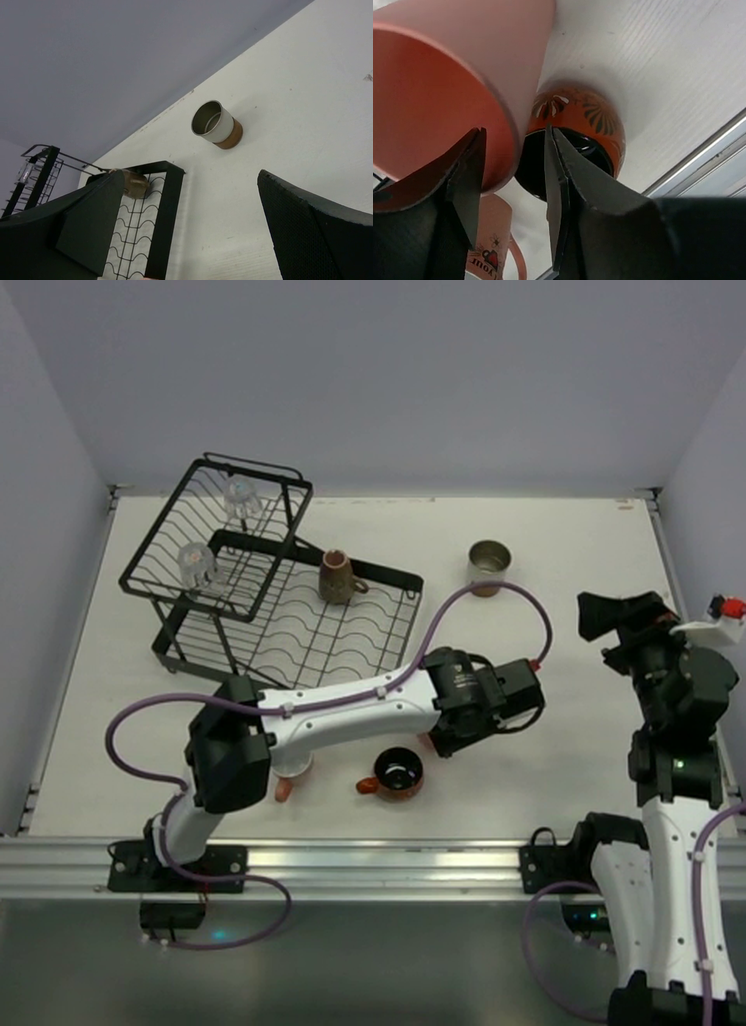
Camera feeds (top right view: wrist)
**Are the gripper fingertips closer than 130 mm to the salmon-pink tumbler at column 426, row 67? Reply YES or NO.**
YES

